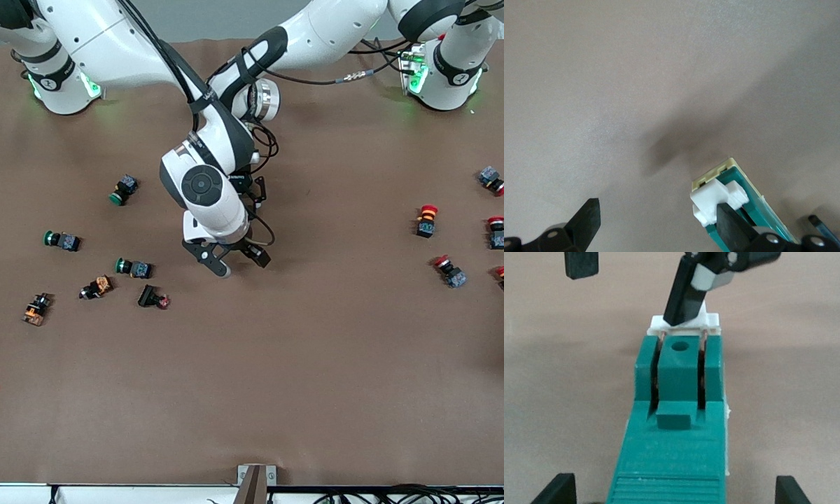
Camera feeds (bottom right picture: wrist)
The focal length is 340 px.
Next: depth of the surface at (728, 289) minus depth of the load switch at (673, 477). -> 19.6 centimeters
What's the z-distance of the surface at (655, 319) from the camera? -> 19.6 centimeters
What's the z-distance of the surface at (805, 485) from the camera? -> 15.4 centimeters
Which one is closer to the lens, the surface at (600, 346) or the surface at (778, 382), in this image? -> the surface at (778, 382)
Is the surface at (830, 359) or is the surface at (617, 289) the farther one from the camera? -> the surface at (617, 289)
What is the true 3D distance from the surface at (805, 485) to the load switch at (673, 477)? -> 7.0 centimeters
